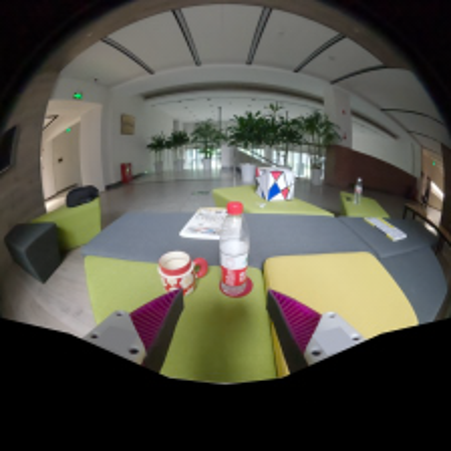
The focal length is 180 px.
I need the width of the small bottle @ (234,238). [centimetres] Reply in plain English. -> The small bottle @ (234,238) measures 5.9 cm across.
